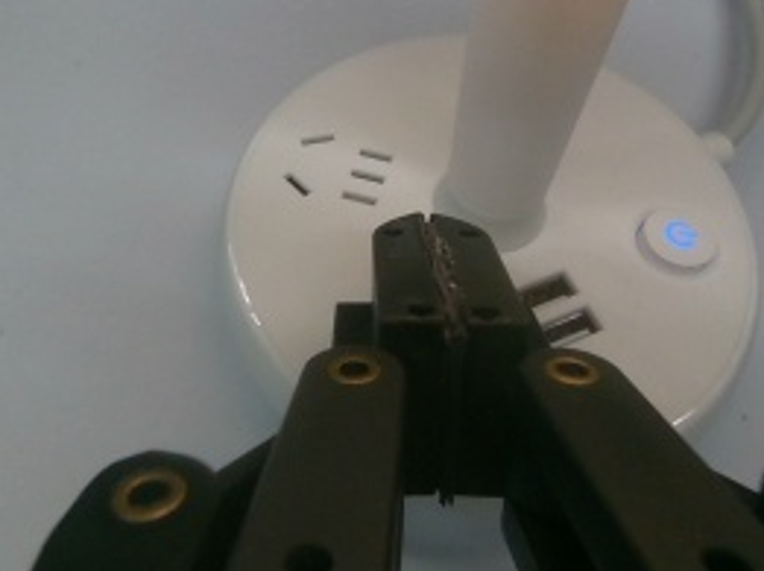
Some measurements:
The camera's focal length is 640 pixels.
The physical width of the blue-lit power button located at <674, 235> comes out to 1.7 cm.
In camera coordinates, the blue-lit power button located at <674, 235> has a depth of 13.6 cm.
